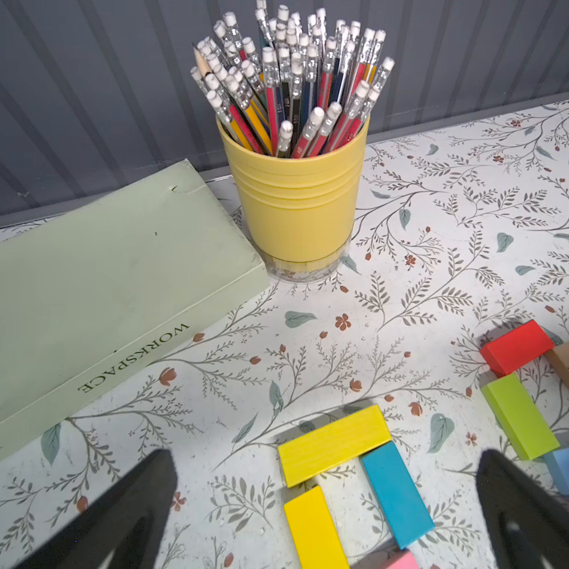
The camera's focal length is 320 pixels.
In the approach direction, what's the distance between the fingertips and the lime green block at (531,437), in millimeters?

Roughly 116 mm

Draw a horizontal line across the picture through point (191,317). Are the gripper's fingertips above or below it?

Below

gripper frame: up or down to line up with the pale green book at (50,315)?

Down

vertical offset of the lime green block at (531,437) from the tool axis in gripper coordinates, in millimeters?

Down 135 mm

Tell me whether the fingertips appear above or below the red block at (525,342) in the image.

Below

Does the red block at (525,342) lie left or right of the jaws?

Right

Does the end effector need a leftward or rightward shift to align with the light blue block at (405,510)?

Right

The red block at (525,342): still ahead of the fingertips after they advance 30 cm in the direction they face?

No

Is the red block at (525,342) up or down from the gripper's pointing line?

Down

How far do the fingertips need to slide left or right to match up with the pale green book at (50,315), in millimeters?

Left 240 mm

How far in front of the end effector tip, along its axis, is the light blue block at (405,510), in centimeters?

Roughly 7.6 cm

